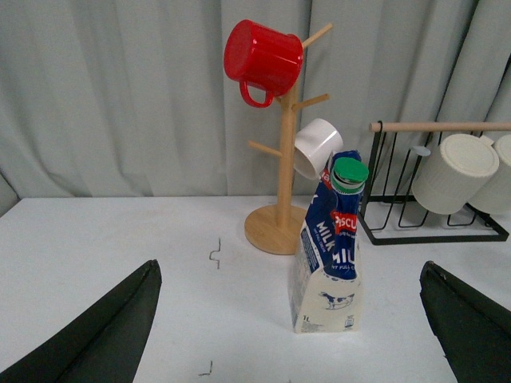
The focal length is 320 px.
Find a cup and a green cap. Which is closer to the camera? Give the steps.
Cup: pixel (263, 57), depth ≈ 34.1 cm
Green cap: pixel (350, 173), depth ≈ 26.6 cm
Compare the depths: 26.6 < 34.1
Closer to the camera: green cap
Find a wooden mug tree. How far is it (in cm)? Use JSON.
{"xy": [274, 225], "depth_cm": 51.5}
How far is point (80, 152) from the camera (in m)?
0.532
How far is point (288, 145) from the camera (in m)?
0.434
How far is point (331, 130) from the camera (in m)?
0.459
